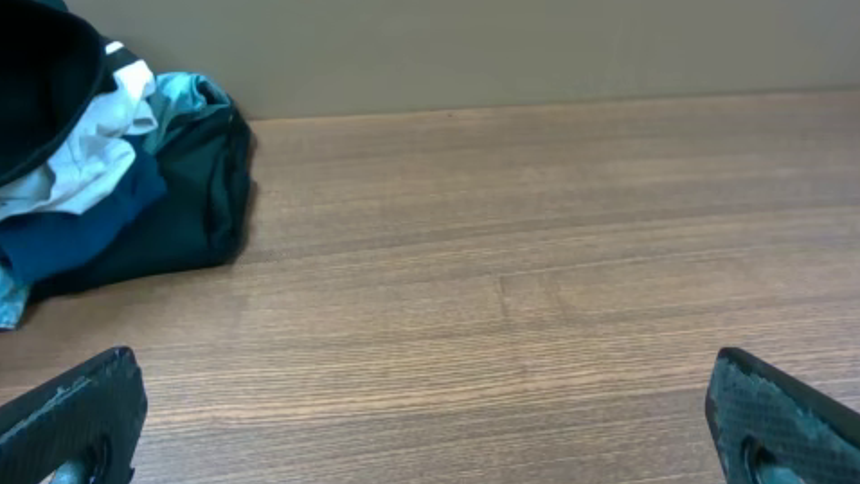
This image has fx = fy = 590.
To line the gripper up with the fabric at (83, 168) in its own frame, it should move 21 centimetres left and 8 centimetres down.
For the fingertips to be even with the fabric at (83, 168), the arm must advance 25 centimetres.
